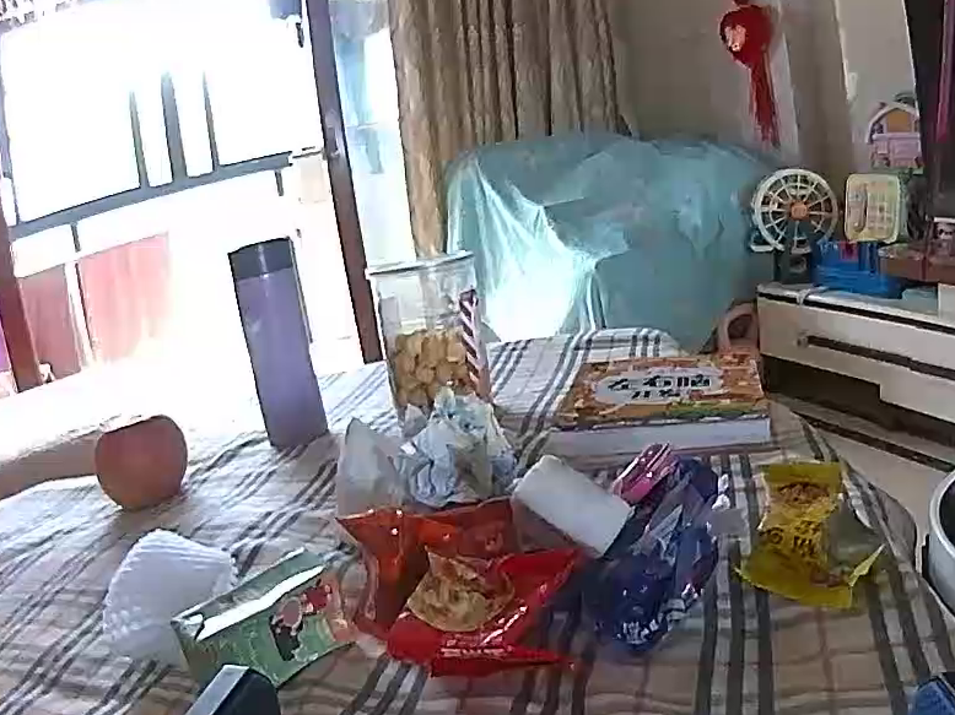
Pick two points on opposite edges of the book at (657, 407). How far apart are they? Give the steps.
Actual size: about 16.1 cm
Opposite edges: (553, 417), (765, 397)
Size in the image = sqrt((765 - 553)^2 + (417 - 397)^2) = 213 px
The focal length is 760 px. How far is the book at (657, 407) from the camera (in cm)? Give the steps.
Depth = focal length * actual size / size in the image = 760 * 16.1 / 213 = 57.4 cm
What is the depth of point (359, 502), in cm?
43.7
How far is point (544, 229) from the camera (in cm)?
212.4
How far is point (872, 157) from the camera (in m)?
1.933
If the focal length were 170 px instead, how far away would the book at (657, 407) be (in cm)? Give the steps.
Depth = focal length * actual size / size in the image = 170 * 16.1 / 213 = 12.8 cm
